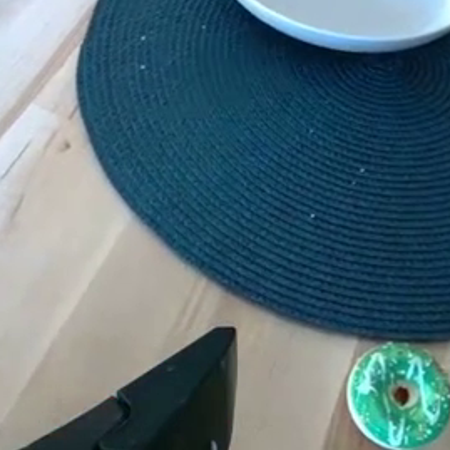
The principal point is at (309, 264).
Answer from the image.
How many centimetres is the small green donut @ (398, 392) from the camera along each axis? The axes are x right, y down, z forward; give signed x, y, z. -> (4.3, 6.0, 25.6)
